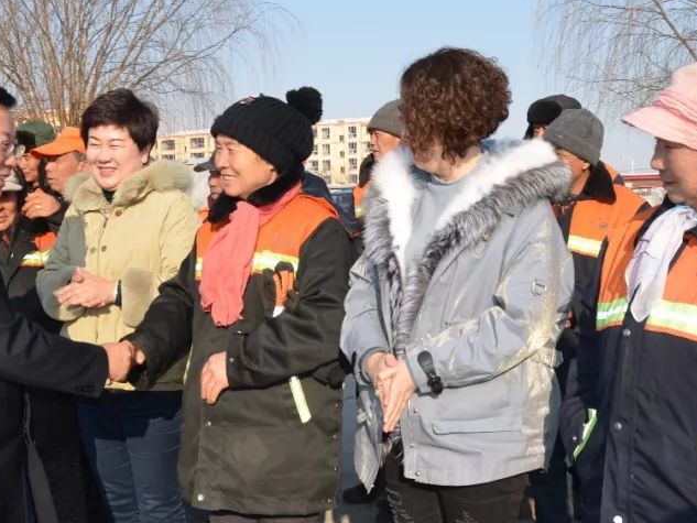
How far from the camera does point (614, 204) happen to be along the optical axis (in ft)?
14.5

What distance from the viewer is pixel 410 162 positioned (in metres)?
2.93

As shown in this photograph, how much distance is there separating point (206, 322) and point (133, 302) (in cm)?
49

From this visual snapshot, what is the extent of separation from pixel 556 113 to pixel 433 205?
2781 mm

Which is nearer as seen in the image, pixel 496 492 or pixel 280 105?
pixel 496 492

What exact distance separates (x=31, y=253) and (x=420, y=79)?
2.31 m

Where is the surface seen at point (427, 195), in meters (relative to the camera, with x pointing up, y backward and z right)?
(0.19, -2.81, 0.23)

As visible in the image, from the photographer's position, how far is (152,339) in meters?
3.24

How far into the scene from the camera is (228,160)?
3.10 metres

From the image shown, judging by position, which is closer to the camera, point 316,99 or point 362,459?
point 362,459

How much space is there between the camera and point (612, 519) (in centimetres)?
220

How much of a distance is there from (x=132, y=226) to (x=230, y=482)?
1.19 m

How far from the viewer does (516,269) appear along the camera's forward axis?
2.58m

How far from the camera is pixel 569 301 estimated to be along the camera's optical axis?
9.01ft

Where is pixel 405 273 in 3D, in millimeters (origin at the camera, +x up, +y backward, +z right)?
(-35, -2719, 163)

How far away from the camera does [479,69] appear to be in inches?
106

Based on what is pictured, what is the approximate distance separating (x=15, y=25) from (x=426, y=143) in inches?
413

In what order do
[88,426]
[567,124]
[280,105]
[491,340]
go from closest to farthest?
[491,340] → [280,105] → [88,426] → [567,124]

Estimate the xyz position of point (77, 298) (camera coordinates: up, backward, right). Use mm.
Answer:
(-136, -3500, -981)

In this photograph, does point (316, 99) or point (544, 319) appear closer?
point (544, 319)

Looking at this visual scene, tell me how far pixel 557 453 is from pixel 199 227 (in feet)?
6.41

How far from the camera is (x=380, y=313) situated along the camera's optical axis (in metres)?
2.85

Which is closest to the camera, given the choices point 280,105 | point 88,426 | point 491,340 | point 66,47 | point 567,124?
point 491,340
